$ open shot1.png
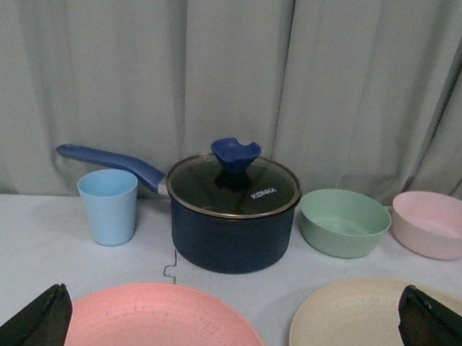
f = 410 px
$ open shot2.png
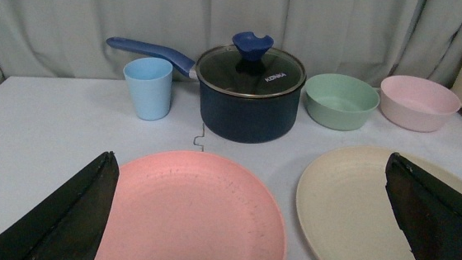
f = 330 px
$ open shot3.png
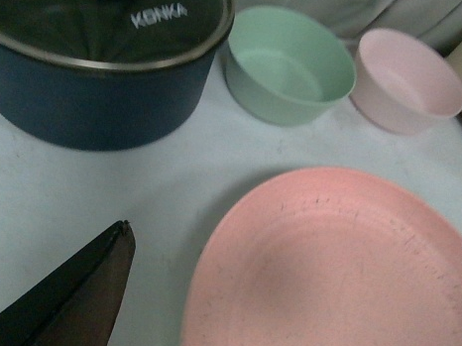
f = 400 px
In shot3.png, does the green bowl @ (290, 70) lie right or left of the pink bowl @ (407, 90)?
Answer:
left
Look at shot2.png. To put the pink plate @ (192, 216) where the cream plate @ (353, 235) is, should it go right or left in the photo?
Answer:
right
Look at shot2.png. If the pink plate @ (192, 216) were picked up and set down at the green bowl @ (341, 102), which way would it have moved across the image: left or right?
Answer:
right
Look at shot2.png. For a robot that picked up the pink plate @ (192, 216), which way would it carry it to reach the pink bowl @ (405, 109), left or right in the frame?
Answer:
right
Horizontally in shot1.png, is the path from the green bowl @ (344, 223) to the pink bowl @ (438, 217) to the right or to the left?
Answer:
right
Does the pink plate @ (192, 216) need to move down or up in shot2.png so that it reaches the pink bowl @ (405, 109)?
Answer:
up
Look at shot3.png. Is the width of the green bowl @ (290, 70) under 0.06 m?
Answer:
No.
